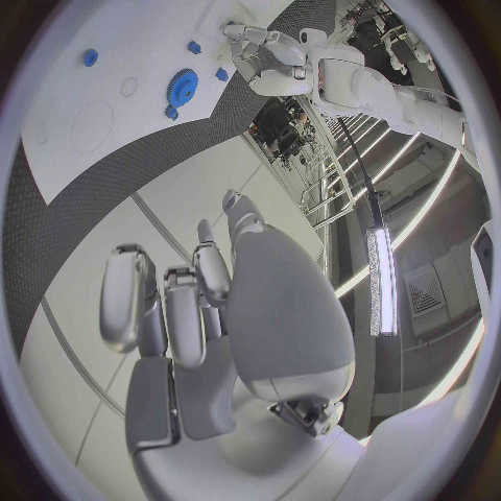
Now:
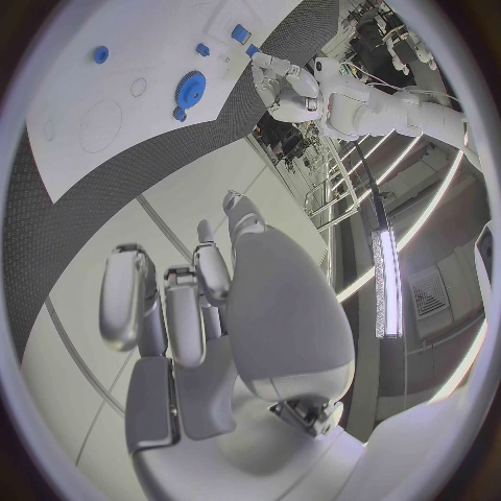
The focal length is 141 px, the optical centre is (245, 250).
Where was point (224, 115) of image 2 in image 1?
[218, 113]
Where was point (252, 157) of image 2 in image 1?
[247, 154]
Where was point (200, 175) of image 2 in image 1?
[196, 173]
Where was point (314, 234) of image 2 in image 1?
[310, 232]
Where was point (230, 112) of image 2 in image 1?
[224, 109]
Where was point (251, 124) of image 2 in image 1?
[246, 122]
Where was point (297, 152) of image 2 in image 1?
[294, 150]
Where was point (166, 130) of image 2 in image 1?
[158, 129]
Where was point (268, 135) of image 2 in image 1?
[264, 132]
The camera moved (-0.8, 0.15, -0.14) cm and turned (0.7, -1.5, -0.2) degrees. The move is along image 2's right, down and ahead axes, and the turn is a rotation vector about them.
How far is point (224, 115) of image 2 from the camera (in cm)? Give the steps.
In image 1: (218, 113)
Lens distortion: too large to triangulate
Depth ≈ 35.3 cm
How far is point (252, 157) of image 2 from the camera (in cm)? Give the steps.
In image 1: (247, 154)
Lens distortion: too large to triangulate
Depth ≈ 118.7 cm
